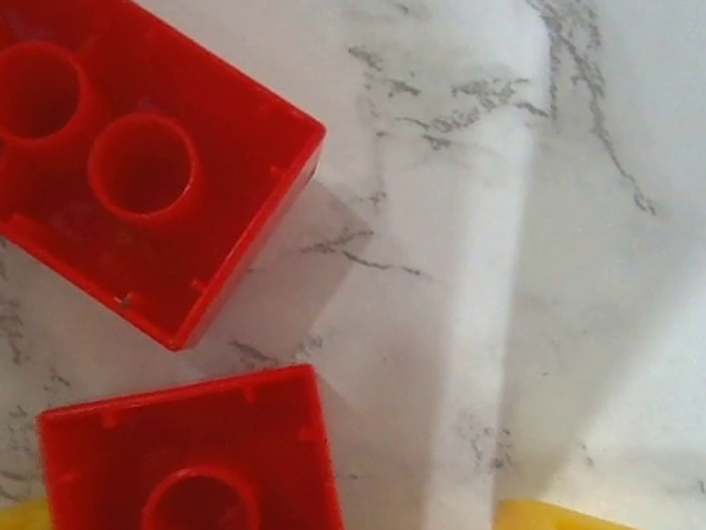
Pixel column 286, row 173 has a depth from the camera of 7.7 cm.
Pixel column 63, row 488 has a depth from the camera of 7.0 cm.
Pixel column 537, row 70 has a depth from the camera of 10.7 cm.
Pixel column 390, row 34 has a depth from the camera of 10.5 cm.
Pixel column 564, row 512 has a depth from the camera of 8.6 cm.
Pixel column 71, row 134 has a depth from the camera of 7.7 cm.
